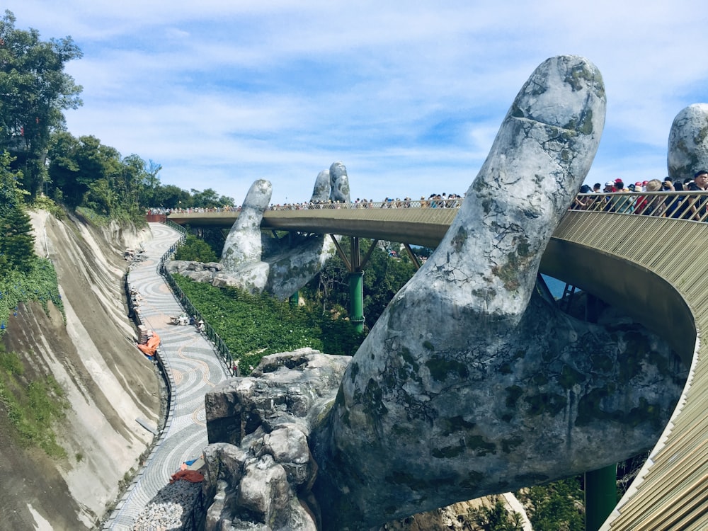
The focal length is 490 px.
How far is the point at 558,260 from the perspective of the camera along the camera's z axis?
13.7m

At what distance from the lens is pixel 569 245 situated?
1258 centimetres

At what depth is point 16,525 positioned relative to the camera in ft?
51.0

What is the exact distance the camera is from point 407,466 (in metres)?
13.8

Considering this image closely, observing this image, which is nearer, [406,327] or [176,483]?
[406,327]

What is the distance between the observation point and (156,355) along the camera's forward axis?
29719 mm

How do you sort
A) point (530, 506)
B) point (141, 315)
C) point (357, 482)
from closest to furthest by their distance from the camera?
point (357, 482) < point (530, 506) < point (141, 315)

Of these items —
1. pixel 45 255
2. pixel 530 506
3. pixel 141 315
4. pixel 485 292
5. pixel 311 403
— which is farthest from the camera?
pixel 141 315

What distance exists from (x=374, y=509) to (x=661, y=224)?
11.4 m

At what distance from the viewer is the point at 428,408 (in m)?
12.9

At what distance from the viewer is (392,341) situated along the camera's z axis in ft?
43.8

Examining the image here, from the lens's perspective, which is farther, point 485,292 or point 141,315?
point 141,315

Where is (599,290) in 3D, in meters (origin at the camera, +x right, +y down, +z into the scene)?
(6.00, 0.62, 11.91)

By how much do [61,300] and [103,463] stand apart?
32.1 feet

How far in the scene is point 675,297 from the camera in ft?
24.5

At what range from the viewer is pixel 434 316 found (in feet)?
41.2

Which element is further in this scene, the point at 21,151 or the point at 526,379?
the point at 21,151

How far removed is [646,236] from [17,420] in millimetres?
20878

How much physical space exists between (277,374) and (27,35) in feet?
115

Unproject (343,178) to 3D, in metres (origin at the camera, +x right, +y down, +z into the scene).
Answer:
(-0.97, -8.18, 45.88)

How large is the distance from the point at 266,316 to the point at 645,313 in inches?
1248

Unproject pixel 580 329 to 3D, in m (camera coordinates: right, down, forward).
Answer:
(5.92, 1.68, 12.74)

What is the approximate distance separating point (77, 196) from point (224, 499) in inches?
1585
